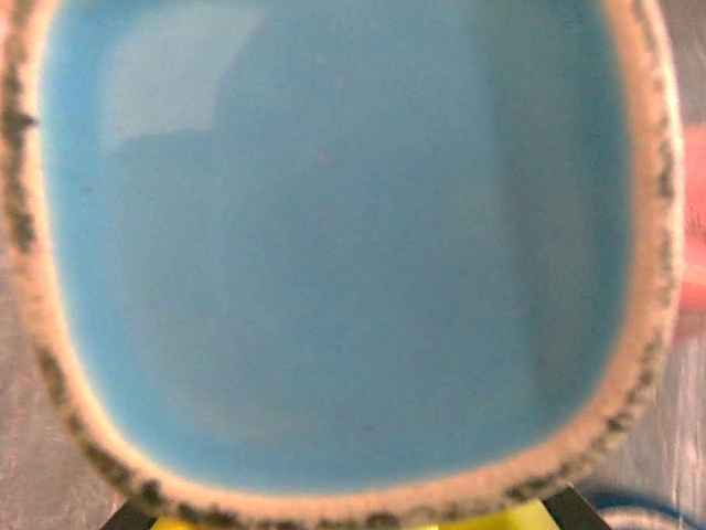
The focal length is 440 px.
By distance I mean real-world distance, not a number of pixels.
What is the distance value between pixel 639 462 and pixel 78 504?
14.42 inches

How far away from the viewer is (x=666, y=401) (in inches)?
9.84

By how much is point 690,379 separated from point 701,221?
0.413 ft

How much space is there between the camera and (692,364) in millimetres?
254

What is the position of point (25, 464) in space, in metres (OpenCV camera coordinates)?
(-0.246, 0.151, 0.329)

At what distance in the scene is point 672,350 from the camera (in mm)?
259

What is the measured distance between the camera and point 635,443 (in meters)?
0.24

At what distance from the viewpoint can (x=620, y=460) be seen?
0.24m

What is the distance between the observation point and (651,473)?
239mm

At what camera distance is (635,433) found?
24.7 centimetres

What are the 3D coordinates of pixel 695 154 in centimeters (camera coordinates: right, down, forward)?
(15.1, -4.9, 18.7)

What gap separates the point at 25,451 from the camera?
0.33 meters

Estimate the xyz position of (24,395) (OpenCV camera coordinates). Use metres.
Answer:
(-0.265, 0.106, 0.353)

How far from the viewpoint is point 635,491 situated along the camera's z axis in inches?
9.33
